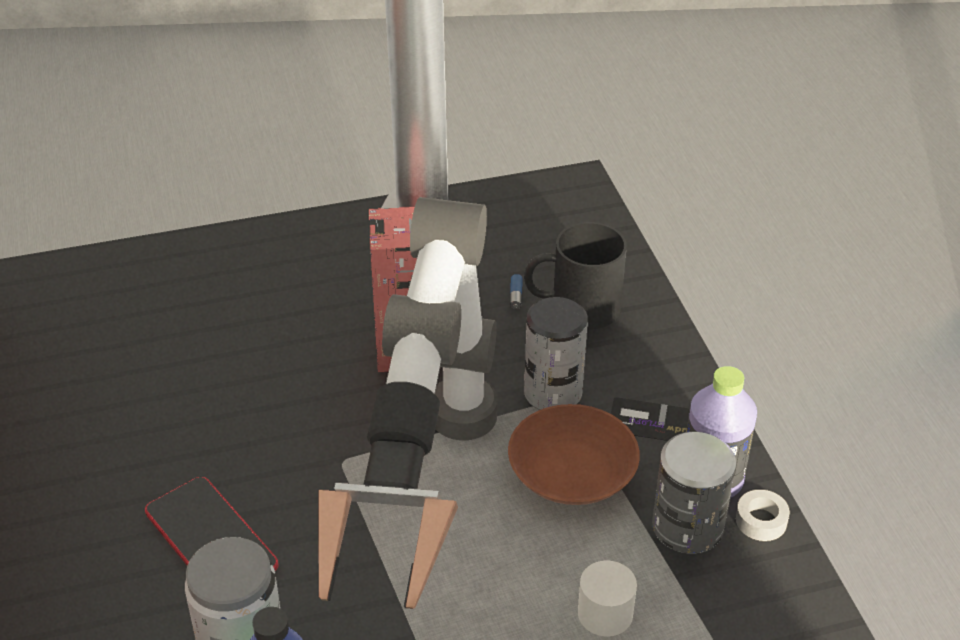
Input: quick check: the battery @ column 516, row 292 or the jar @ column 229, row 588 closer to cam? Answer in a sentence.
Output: The jar is closer to the camera.
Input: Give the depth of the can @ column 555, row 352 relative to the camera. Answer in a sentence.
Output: The can @ column 555, row 352 sits about 155 cm away.
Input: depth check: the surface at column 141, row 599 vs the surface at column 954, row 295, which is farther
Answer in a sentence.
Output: It's the surface at column 954, row 295.
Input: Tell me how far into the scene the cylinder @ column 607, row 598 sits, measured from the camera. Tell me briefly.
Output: Approximately 138 cm.
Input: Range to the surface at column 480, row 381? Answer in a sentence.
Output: The camera is 156 cm from the surface at column 480, row 381.
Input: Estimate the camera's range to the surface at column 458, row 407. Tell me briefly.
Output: Close to 157 cm.
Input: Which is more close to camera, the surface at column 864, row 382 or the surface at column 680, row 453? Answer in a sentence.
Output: I'd say the surface at column 680, row 453.
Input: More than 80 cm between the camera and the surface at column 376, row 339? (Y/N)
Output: Y
